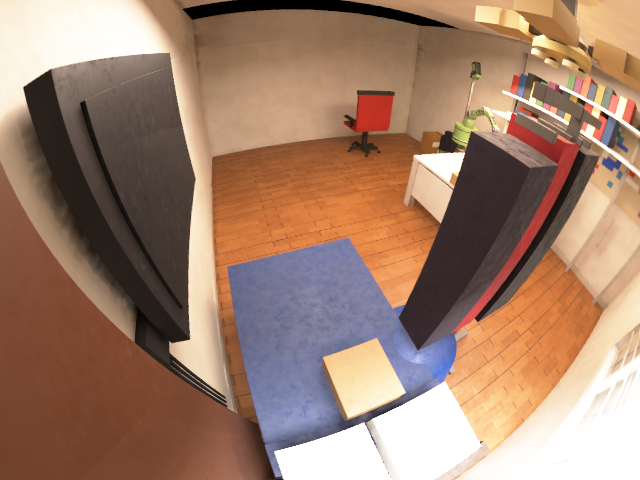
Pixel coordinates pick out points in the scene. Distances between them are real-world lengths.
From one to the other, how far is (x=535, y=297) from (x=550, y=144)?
2.462m

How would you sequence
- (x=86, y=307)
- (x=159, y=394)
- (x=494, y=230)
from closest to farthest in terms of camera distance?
(x=86, y=307) < (x=159, y=394) < (x=494, y=230)

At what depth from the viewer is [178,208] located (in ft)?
3.337

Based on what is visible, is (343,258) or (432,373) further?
(343,258)

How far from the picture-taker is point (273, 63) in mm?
3683

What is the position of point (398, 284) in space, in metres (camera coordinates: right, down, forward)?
(0.755, 0.428, 2.355)

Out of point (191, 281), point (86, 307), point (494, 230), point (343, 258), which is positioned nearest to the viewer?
point (86, 307)

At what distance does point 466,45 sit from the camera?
3025mm

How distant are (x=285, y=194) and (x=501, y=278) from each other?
9.431 feet

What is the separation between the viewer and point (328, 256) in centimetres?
186.8

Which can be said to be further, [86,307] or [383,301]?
[383,301]

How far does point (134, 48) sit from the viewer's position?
31.20 inches

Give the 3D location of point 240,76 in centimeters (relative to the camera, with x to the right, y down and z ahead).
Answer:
(-137.5, -282.7, 365.0)

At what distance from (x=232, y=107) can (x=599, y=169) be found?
5.742 metres

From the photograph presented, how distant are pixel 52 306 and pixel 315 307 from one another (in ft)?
4.658

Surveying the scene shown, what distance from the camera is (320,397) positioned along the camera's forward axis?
113.9cm

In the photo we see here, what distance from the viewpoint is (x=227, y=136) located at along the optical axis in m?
4.314

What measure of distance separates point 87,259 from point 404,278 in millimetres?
2435

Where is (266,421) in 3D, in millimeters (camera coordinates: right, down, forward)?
(-266, 903, 1031)

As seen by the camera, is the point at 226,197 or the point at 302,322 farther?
the point at 226,197

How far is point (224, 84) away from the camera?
143.50 inches

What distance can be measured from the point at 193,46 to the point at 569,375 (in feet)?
20.515

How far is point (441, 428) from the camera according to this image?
32.78 inches
